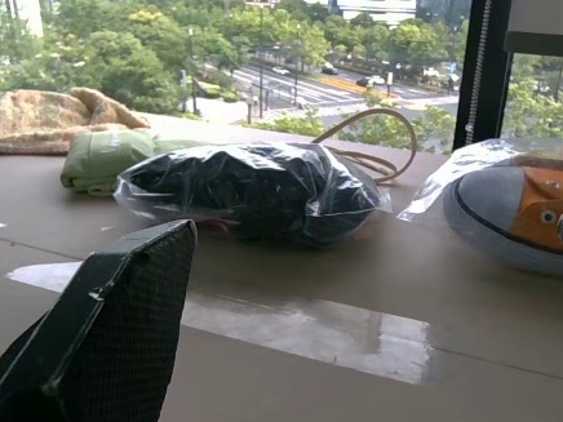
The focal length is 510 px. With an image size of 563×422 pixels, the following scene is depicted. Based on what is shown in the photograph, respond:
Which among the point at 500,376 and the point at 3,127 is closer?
the point at 500,376

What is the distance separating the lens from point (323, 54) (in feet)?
3.090

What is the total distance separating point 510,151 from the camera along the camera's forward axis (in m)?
0.387

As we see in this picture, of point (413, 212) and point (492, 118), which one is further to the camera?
point (492, 118)

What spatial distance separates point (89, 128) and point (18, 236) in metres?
0.227

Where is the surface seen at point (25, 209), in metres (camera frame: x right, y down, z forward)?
(-0.217, -0.002, 0.455)

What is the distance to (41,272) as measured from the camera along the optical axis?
1.194ft

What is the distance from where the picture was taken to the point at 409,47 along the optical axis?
0.879m

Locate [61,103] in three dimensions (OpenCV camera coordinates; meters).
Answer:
(-0.279, -0.137, 0.670)

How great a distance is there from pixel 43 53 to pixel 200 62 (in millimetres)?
365

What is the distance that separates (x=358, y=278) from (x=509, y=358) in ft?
0.361

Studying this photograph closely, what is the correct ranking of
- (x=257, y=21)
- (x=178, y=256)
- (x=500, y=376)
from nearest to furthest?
(x=178, y=256), (x=500, y=376), (x=257, y=21)

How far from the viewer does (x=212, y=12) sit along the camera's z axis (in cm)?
97.7

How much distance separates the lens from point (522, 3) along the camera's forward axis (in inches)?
25.89

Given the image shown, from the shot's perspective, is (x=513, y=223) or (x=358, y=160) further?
(x=358, y=160)

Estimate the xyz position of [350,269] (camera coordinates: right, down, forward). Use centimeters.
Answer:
(4.9, 4.0, 35.5)

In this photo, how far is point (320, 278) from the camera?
0.347 meters

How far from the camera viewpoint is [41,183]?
1.666ft

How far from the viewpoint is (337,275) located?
0.348m

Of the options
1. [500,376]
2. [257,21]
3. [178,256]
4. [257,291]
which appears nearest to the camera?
[178,256]

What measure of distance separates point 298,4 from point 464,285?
738mm

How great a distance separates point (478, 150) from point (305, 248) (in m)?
0.166

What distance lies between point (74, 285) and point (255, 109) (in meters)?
0.978
